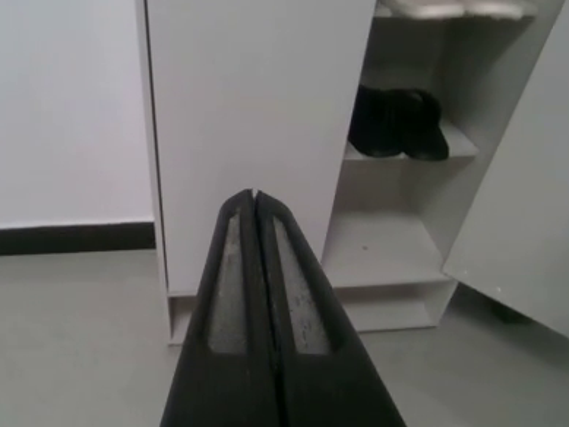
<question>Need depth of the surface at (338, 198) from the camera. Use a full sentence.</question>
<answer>The camera sees the surface at (338, 198) at a depth of 43.8 inches.</answer>
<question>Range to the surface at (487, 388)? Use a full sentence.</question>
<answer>The z-distance from the camera to the surface at (487, 388) is 39.0 inches.</answer>
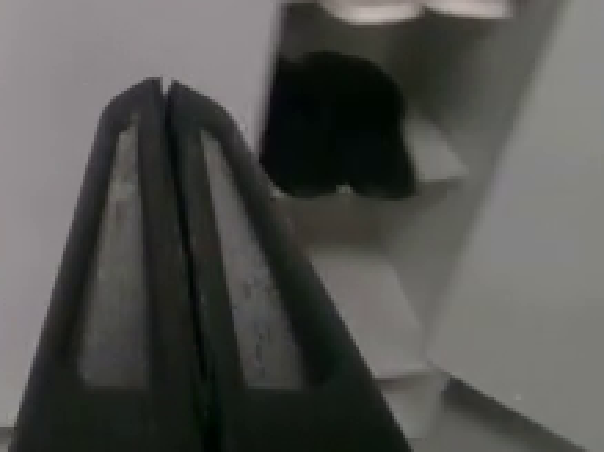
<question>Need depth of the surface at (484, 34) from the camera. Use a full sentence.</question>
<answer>The camera sees the surface at (484, 34) at a depth of 37.1 inches.</answer>
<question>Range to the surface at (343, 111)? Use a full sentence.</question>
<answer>The z-distance from the camera to the surface at (343, 111) is 39.9 inches.</answer>
